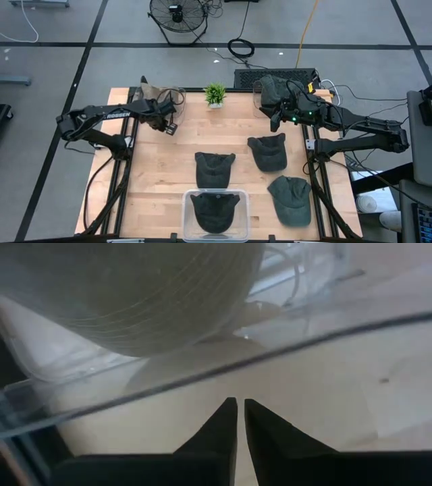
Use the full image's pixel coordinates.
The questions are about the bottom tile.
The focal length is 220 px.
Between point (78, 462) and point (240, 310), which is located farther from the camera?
point (240, 310)

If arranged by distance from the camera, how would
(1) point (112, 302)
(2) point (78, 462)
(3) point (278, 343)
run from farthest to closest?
(3) point (278, 343), (1) point (112, 302), (2) point (78, 462)

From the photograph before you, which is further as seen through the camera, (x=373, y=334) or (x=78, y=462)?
(x=373, y=334)

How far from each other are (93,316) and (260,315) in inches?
3.52

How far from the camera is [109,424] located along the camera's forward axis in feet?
0.500

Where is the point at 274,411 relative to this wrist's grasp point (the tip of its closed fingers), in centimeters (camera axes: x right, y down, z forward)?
(2.3, 0.7, 1.9)

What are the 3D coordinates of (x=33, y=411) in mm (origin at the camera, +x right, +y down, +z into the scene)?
(-133, 32, 156)

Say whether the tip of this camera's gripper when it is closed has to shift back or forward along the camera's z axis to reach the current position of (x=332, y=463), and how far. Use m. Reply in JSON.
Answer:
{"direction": "back", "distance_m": 0.073}

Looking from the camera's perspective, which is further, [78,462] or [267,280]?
[267,280]

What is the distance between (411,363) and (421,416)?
1.28 inches

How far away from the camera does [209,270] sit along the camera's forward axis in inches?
4.41

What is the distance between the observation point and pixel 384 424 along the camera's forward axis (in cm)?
12.8

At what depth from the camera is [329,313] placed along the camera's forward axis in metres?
0.118

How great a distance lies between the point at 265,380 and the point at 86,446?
0.439 feet

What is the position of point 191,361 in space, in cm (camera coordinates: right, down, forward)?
(-1.6, -0.3, 13.8)

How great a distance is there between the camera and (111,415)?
151mm

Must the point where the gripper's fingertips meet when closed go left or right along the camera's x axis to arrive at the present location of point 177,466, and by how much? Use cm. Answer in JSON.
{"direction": "left", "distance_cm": 1.7}

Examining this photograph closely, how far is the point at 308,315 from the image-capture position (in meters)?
0.119

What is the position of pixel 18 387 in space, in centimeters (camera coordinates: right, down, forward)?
(-14.1, 1.4, 15.2)

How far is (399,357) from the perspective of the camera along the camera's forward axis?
0.121 meters

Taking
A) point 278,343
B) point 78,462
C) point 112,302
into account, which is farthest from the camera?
point 278,343

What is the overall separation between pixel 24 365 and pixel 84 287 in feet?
0.311

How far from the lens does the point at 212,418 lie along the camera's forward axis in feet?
0.268

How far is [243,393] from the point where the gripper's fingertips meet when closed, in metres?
0.024

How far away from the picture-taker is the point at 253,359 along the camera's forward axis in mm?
132

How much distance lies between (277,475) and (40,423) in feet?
0.563

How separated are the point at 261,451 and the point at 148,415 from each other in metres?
0.094
